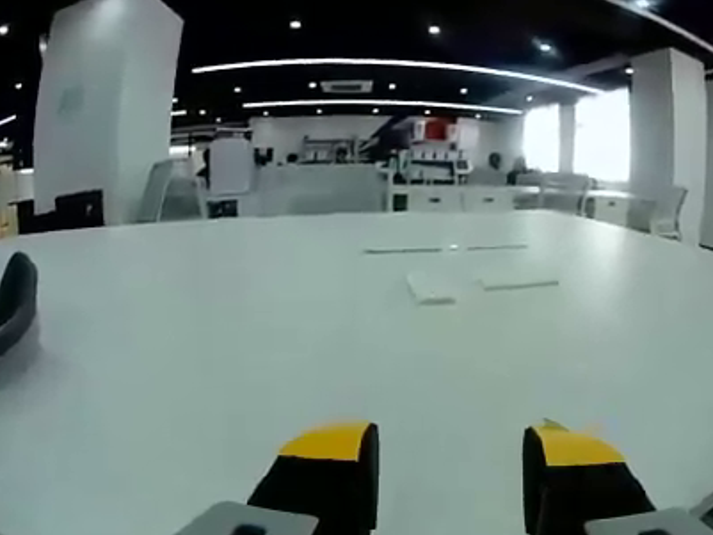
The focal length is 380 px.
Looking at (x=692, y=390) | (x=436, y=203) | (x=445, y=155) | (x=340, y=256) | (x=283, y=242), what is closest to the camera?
(x=692, y=390)

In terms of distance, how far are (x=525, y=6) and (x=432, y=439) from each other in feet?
13.946

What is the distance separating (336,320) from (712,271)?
0.609 meters

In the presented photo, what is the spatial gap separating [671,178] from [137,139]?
16.904 ft

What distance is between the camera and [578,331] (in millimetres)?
292

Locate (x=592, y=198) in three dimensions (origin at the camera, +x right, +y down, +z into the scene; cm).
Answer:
(192.8, -57.1, 262.3)

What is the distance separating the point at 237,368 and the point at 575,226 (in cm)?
94.4

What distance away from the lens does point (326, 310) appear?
0.388 m

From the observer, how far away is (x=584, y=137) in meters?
5.132

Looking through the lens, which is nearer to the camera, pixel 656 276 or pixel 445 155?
pixel 656 276

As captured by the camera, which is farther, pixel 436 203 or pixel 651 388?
pixel 436 203

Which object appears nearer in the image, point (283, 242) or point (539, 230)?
point (283, 242)

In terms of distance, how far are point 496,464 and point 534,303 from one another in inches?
9.97

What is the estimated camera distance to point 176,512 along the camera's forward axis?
0.437ft

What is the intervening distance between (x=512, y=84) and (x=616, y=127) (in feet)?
5.884

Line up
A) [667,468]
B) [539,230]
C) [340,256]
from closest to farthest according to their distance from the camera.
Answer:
1. [667,468]
2. [340,256]
3. [539,230]

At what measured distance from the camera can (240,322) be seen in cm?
35.9

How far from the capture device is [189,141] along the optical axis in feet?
19.237

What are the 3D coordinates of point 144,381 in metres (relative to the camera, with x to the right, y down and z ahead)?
(-0.165, 0.085, 0.244)

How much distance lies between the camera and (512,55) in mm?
4345

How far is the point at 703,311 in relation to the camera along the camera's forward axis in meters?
0.283

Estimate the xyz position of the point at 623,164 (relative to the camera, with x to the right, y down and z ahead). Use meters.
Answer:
(3.899, -1.543, 4.415)

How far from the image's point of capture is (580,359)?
24.5 centimetres
